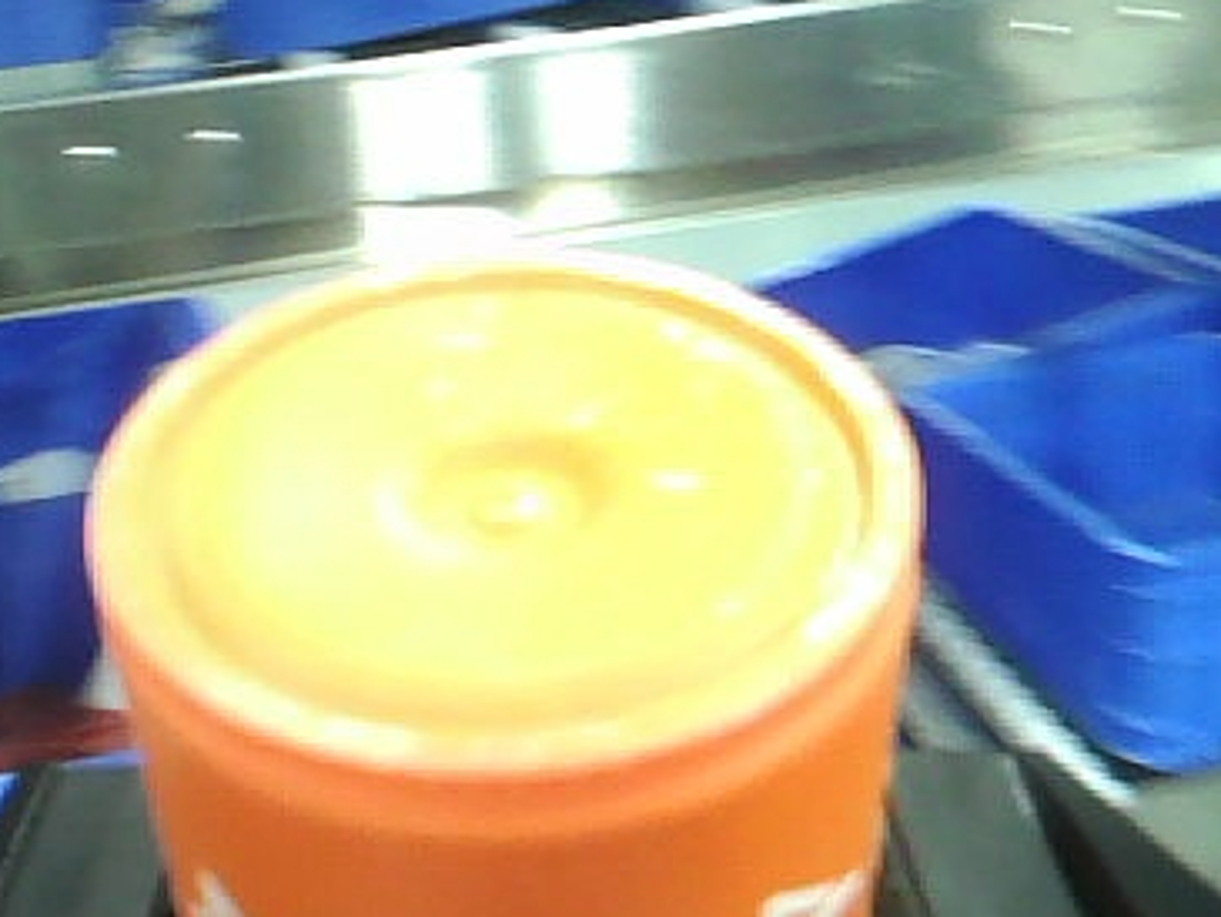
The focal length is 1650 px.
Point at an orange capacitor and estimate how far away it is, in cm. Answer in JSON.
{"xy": [506, 667], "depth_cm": 7.9}
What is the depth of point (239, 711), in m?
0.077
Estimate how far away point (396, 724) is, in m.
0.076
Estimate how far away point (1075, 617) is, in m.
1.102
